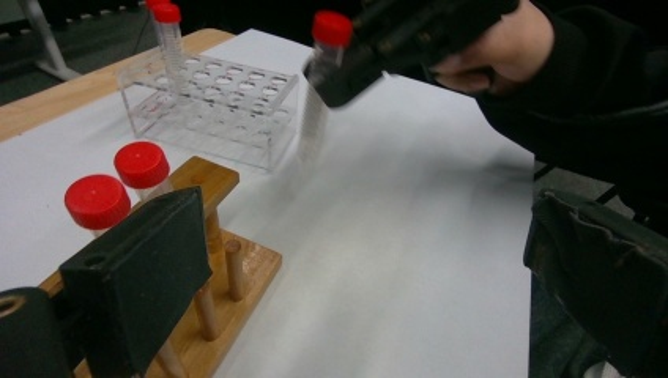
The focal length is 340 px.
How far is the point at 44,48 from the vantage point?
1415 mm

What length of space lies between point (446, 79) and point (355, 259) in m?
0.157

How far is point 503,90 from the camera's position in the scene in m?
0.269

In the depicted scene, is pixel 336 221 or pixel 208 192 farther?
pixel 336 221

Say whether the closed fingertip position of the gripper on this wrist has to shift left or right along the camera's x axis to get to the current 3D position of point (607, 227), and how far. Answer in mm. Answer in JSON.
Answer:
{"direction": "right", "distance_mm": 45}

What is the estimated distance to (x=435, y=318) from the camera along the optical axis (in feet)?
0.840

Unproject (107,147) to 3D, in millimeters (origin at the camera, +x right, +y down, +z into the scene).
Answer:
(-229, -42, 346)

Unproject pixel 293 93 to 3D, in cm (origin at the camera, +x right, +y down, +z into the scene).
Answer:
(-4.1, -10.1, 36.1)

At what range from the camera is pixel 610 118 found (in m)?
0.278

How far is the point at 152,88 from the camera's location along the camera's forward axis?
31.6 cm

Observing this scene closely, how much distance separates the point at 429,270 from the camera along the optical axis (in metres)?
0.288

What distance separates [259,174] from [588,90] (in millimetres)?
292

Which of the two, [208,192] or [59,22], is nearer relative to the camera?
[208,192]

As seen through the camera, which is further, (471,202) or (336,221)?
(471,202)

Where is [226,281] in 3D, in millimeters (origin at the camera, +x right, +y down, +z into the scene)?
(-75, 65, 241)

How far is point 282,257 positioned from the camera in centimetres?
26.6

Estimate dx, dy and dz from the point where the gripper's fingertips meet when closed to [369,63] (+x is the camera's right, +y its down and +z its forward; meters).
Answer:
(0.011, -0.081, 0.091)

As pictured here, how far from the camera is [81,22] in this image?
76.53 inches

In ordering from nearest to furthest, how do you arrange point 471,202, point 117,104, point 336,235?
point 336,235, point 471,202, point 117,104

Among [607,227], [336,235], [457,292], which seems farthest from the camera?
[336,235]

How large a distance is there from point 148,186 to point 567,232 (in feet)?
0.519

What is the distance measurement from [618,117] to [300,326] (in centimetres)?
30.1

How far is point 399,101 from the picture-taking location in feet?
1.623

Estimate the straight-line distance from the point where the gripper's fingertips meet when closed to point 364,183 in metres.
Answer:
0.247

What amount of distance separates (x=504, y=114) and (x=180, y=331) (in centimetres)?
31.9

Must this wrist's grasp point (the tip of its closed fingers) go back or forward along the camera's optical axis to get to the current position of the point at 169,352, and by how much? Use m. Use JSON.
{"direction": "forward", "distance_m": 0.049}
